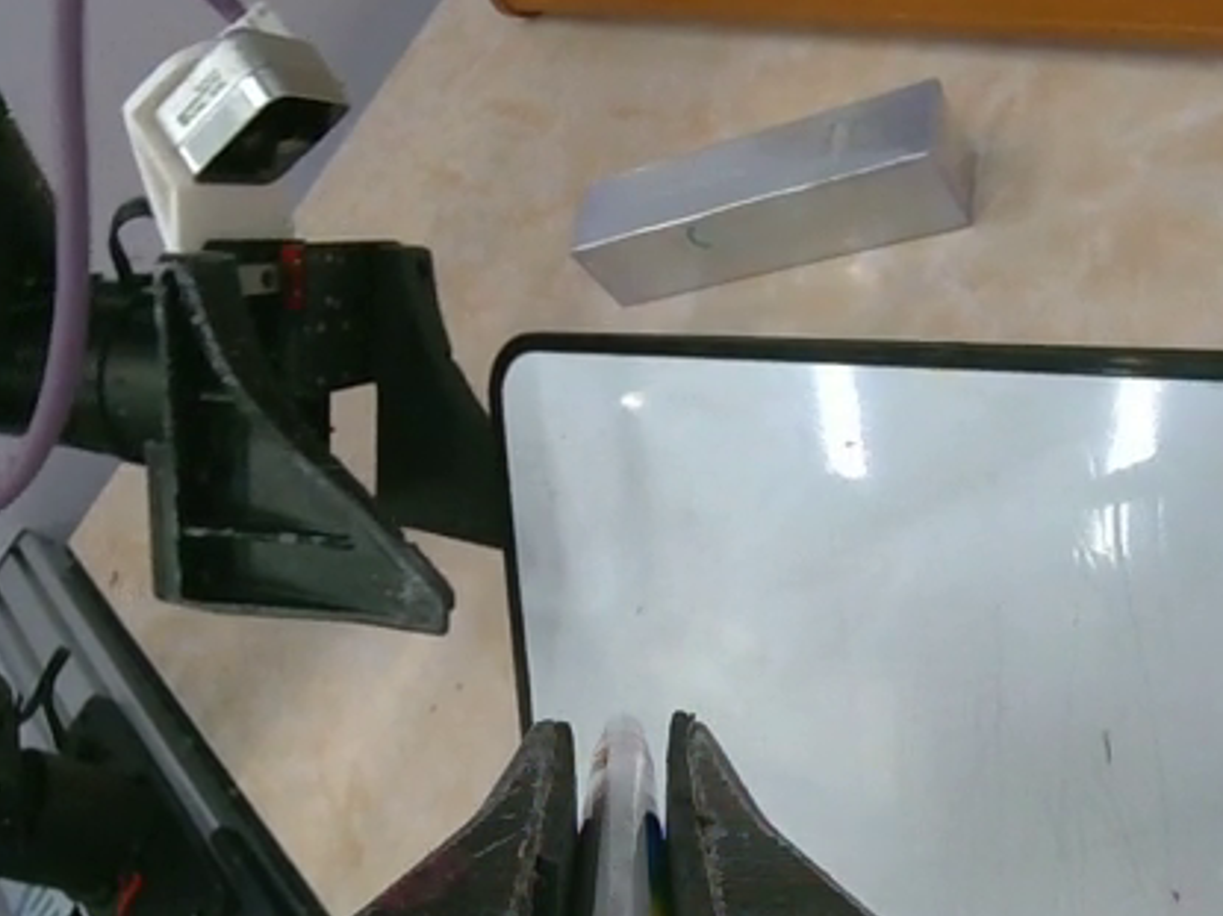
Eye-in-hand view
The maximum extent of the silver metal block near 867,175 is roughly 6.6 inches.
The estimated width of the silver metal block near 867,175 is 2.1 inches.
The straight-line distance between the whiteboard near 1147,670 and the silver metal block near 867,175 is 10.3 inches.
